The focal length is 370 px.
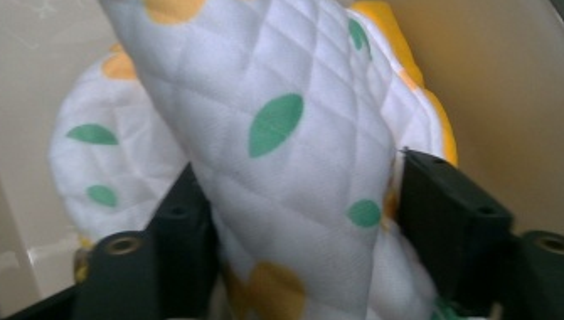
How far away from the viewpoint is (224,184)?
0.216ft

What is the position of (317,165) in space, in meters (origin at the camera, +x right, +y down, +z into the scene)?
(0.006, 0.001, 0.065)

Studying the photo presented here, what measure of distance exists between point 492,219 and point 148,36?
0.07m

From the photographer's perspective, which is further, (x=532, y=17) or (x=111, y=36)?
(x=111, y=36)

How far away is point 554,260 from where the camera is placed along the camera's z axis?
0.200 feet

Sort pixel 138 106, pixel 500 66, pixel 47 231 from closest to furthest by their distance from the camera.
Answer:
pixel 138 106, pixel 500 66, pixel 47 231

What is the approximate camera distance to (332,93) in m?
0.07

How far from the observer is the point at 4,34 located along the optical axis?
0.507 feet

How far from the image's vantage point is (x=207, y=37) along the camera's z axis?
63 mm

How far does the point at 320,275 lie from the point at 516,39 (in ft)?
0.32

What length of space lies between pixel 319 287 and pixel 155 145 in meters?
0.06

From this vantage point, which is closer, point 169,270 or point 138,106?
point 169,270

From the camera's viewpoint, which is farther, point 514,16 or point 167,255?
point 514,16

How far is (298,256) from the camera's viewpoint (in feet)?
0.21

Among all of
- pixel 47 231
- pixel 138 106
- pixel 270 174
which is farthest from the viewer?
pixel 47 231

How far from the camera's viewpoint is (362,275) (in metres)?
0.07

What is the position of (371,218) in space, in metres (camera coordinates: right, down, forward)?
(0.017, 0.011, 0.069)

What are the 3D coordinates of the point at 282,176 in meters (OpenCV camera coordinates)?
(0.000, 0.003, 0.064)

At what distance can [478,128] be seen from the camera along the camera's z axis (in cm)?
13.6

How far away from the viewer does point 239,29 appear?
0.07 m

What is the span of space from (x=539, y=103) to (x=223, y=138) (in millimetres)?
101

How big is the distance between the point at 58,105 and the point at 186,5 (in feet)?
0.39

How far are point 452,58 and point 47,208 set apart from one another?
167mm
